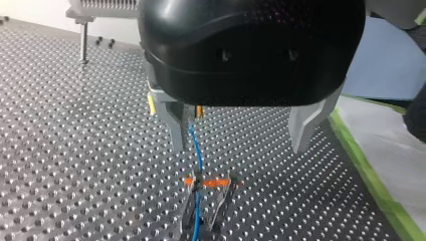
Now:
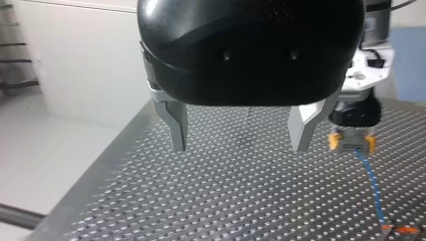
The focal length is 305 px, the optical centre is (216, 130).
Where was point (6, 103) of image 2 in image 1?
out of view
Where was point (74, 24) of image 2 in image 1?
out of view
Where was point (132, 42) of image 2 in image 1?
out of view
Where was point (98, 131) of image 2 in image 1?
out of view
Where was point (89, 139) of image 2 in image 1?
out of view
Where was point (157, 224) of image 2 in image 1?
out of view
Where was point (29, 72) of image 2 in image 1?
out of view
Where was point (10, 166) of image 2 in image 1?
out of view
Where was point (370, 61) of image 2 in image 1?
out of view
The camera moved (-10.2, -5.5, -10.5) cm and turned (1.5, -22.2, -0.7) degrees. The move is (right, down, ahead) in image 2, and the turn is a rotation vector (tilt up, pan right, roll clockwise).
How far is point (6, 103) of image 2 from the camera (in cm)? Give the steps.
Same point in image 1: out of view, so can't triangulate
Depth by eye ≈ 200.4 cm
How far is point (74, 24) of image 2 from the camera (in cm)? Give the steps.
Same point in image 1: out of view, so can't triangulate
Depth by eye ≈ 147.6 cm
